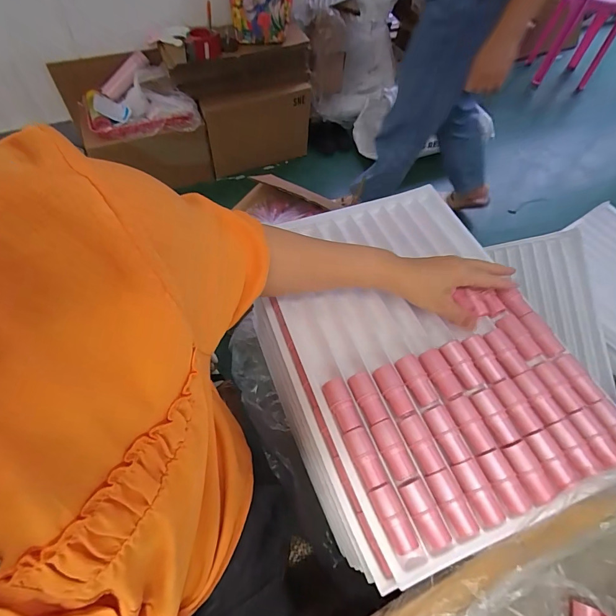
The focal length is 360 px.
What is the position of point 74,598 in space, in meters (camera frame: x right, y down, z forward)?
(-0.132, 0.162, 0.194)

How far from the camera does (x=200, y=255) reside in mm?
287

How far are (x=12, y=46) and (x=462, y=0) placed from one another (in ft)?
5.087

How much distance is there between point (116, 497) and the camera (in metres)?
0.186

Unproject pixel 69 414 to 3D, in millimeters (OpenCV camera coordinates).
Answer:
(-111, 49, 159)

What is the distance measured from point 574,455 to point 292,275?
35.4cm

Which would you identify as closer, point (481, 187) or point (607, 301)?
point (607, 301)

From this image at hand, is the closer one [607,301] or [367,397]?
[367,397]

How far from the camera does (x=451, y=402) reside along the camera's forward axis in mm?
405

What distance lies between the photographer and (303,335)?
451mm

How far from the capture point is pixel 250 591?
40.5 cm

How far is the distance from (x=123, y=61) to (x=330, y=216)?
1345 millimetres

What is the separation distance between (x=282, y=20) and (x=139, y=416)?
5.107ft

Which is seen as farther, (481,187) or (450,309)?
(481,187)

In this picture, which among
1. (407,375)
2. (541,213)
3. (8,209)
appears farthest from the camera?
(541,213)

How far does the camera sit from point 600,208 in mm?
1101

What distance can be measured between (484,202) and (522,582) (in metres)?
1.555

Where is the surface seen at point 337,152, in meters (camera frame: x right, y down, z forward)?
(0.147, -0.805, 1.840)

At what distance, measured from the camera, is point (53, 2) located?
1157mm

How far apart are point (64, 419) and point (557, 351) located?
0.508 metres

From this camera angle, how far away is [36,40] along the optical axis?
1246 mm

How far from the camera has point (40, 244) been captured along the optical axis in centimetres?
13.7

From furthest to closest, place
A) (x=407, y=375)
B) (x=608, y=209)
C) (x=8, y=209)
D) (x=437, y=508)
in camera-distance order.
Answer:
1. (x=608, y=209)
2. (x=407, y=375)
3. (x=437, y=508)
4. (x=8, y=209)
